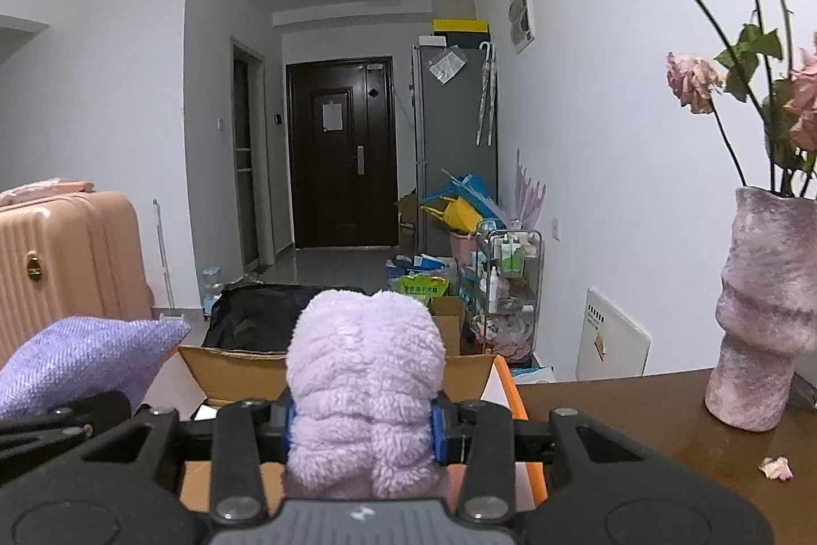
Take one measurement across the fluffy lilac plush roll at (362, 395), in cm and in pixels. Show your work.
Real size: about 3.8 cm
Endpoints: (292, 394), (434, 397)
Apparent size = sqrt((434 - 292)^2 + (397 - 394)^2) = 142 px
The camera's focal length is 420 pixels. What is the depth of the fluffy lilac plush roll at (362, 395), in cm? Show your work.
Depth = focal length * real size / apparent size = 420 * 3.8 / 142 = 11.2 cm
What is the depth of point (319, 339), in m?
0.119
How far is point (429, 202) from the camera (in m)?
2.665
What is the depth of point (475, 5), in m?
2.848
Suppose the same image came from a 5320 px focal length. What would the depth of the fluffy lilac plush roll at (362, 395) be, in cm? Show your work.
Depth = focal length * real size / apparent size = 5320 * 3.8 / 142 = 142.4 cm
